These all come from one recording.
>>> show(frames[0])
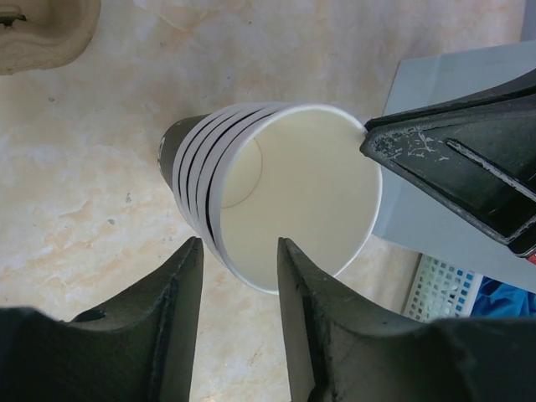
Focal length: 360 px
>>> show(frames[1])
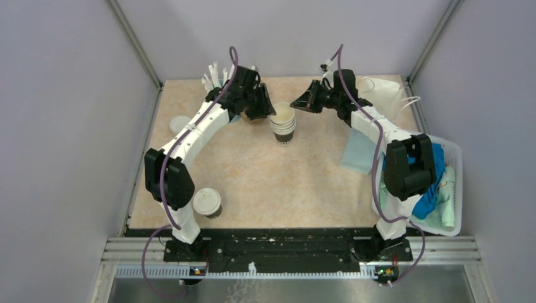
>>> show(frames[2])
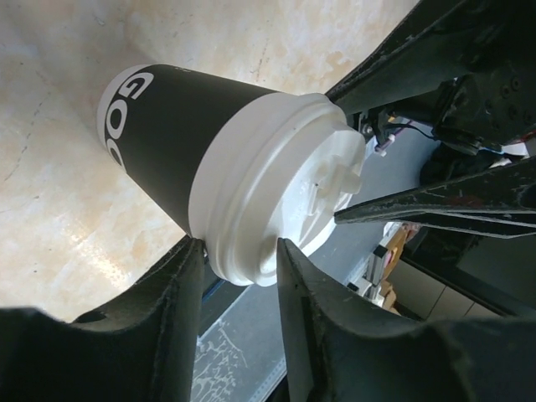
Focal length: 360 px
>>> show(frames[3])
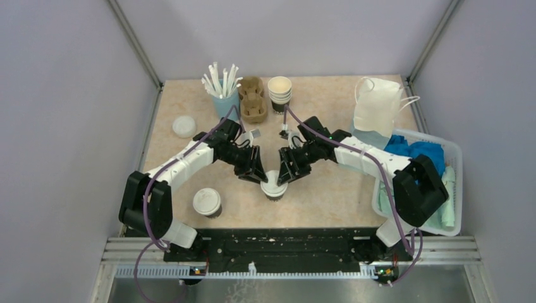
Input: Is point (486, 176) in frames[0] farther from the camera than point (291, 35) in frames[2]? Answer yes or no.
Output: no
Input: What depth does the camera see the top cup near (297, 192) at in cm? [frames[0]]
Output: roughly 24.0cm
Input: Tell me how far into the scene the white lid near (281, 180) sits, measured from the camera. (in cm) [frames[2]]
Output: roughly 12.8cm
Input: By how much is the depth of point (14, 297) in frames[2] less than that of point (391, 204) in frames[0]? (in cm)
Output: 22.3cm
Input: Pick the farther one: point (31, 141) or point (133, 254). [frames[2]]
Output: point (133, 254)
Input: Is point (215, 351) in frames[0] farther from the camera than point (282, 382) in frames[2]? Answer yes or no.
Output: no
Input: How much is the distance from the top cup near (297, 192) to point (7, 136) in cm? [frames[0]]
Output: roughly 21.8cm
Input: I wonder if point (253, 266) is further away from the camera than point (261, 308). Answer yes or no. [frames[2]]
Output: no
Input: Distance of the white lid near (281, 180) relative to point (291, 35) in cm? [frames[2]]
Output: roughly 20.6cm
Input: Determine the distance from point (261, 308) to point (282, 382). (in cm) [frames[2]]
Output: roughly 40.2cm
